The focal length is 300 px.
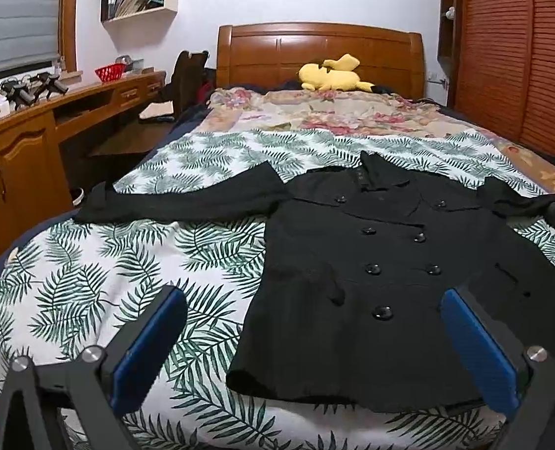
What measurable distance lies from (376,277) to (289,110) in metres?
1.290

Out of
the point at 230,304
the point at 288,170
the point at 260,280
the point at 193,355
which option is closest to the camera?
the point at 193,355

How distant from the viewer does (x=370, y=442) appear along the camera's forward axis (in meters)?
0.218

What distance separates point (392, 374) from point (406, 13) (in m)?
2.338

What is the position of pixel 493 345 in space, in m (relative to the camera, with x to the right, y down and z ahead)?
(0.061, 0.037, 0.067)

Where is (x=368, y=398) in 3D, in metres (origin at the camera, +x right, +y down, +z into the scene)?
(0.076, 0.158, 0.231)

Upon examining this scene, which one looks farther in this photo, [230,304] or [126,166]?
[126,166]

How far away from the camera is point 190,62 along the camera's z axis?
128.3cm

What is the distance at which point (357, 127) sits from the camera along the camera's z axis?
3.988ft

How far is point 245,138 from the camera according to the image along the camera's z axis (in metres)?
1.022

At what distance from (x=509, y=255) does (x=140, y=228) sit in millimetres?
632

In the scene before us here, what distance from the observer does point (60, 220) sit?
54.4 centimetres

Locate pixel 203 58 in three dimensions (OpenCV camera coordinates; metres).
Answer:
(-0.449, -0.936, 1.509)

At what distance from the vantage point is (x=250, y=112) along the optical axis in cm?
145.6

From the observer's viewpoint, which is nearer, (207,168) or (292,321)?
(292,321)

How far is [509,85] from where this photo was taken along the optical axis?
3.293ft

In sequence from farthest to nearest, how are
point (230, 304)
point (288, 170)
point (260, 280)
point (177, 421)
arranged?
point (288, 170)
point (260, 280)
point (230, 304)
point (177, 421)

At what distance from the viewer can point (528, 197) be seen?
0.541 m

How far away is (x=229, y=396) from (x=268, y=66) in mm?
1990

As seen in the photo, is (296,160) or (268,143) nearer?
(296,160)

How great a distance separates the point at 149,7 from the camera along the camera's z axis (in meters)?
1.545

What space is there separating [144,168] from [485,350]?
0.906 metres

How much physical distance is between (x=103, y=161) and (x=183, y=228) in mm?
1059
